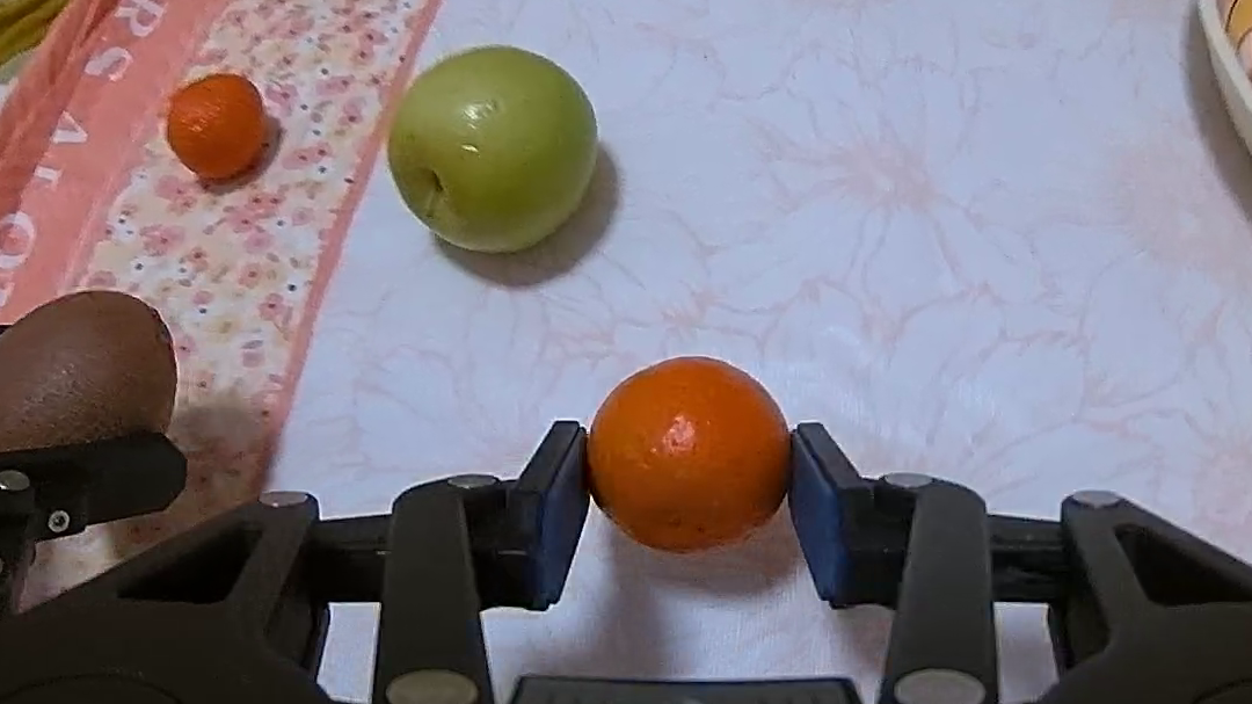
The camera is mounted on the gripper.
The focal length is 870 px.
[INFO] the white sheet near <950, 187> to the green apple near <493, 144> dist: 0.123 m
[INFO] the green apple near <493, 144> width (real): 0.053 m
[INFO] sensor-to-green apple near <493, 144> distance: 0.206 m
